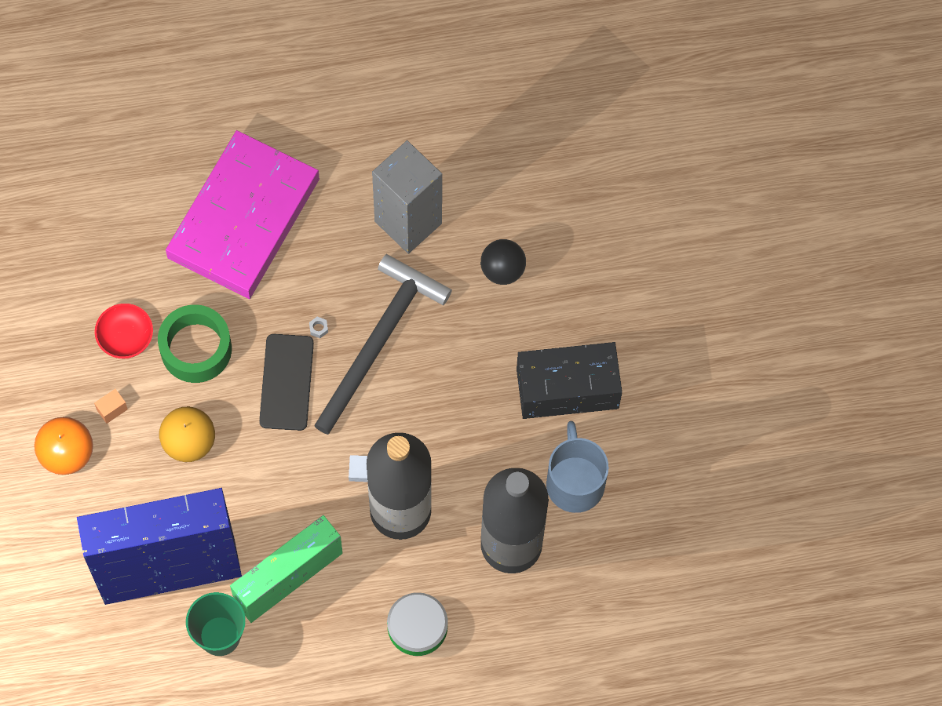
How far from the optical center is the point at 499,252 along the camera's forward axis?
4243mm

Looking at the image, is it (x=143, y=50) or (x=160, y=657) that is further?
(x=143, y=50)

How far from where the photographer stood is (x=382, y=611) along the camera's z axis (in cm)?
413.9

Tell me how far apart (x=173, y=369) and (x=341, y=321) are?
256mm

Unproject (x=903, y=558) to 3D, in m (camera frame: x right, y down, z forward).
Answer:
(0.615, 0.293, 4.173)

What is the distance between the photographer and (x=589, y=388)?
416.4 cm

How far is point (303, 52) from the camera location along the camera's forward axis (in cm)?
441.3

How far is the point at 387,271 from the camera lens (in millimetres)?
4280

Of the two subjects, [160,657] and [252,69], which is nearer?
[160,657]

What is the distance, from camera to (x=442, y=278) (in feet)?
14.107

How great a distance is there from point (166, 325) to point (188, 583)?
0.379 m

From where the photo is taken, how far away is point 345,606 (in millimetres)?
4140

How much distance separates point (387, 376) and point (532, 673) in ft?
1.587

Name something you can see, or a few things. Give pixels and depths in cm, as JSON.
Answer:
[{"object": "bottle", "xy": [399, 485], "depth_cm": 394.0}, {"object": "box", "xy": [159, 546], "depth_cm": 391.3}]

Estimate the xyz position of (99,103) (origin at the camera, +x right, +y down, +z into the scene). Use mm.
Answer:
(-555, -372, 4382)

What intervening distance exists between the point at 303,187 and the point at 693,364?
62.6 centimetres

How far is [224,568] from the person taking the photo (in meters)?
4.088
